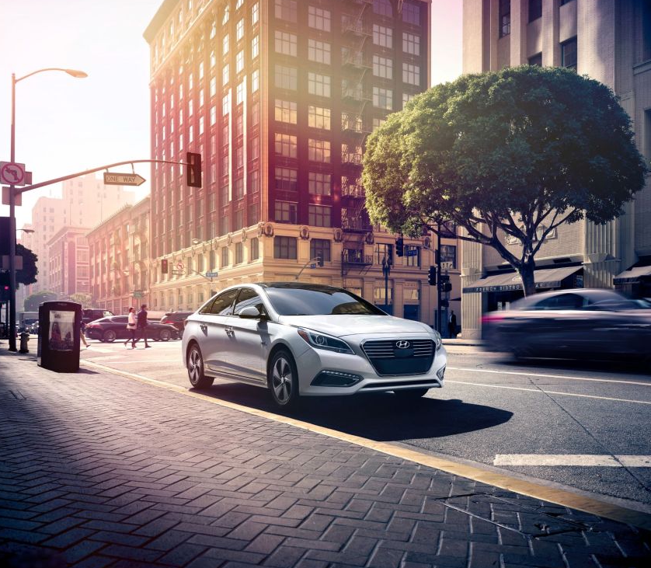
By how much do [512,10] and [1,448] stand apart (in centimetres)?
3441

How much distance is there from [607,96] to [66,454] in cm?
2539

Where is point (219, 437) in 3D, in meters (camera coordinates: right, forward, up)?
(-0.98, 5.63, -1.42)

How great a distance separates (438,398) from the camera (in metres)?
8.19

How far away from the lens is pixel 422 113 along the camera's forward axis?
2564 centimetres

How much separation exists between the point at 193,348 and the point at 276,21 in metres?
45.4

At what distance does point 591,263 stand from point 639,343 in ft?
61.2

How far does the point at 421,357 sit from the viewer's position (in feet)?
23.2

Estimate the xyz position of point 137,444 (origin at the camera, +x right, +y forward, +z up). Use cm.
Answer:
(-165, 536, -142)

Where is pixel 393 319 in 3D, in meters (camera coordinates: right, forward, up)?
(0.86, 7.73, -0.45)

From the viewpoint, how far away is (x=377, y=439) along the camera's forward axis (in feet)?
18.9

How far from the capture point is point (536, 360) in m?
13.6

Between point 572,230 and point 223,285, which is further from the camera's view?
point 223,285

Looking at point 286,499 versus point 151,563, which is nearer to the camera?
point 151,563

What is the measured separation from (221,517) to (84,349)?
74.9 feet

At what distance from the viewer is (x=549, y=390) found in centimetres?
863

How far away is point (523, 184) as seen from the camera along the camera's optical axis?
76.2 feet

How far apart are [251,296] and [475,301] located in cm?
2884

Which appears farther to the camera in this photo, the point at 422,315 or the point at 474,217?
the point at 422,315

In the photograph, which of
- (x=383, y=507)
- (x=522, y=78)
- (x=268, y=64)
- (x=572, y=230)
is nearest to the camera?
(x=383, y=507)

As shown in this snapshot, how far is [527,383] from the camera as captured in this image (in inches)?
373

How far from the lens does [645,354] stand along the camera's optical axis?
35.8 feet

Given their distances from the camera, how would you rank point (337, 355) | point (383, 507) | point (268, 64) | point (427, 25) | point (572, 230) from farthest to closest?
point (427, 25) → point (268, 64) → point (572, 230) → point (337, 355) → point (383, 507)
